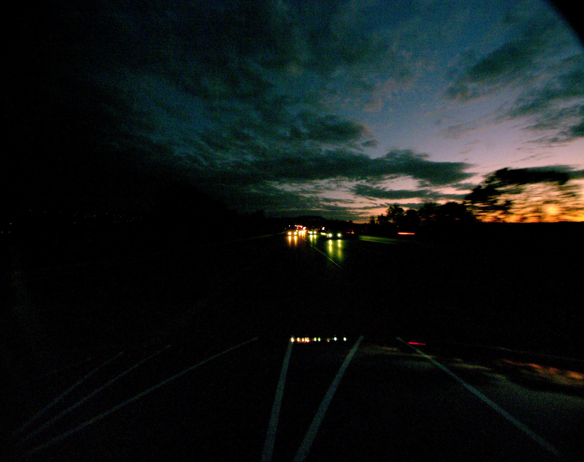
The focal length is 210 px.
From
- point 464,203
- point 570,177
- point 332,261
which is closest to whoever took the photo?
point 332,261

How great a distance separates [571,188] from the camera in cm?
2488

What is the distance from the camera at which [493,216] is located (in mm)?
36981

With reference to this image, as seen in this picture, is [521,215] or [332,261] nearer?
[332,261]

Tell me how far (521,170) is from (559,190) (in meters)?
4.98

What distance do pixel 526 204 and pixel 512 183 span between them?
5107 millimetres

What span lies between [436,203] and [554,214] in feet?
66.4

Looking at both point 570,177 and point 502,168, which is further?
point 502,168

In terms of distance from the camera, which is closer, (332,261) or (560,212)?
(332,261)

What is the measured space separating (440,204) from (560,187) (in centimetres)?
2230

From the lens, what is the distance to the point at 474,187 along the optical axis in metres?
36.0

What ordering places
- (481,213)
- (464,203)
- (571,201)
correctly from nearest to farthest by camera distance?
(571,201), (481,213), (464,203)

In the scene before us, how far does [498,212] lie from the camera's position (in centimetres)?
3665

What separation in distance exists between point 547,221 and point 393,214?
41.8 m

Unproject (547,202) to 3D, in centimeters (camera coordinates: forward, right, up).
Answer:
(2557, 3170, 385)

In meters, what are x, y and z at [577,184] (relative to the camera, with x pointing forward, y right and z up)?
(24.60, 34.13, 5.87)

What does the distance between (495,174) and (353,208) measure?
70.4 feet

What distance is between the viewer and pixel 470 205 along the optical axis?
127 feet

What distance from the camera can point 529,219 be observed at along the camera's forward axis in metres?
27.9

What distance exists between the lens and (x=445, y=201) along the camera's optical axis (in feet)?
142

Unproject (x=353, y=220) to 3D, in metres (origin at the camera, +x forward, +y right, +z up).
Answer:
(40.98, 12.04, 2.60)

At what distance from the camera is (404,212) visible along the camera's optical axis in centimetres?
6324

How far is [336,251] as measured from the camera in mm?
15461
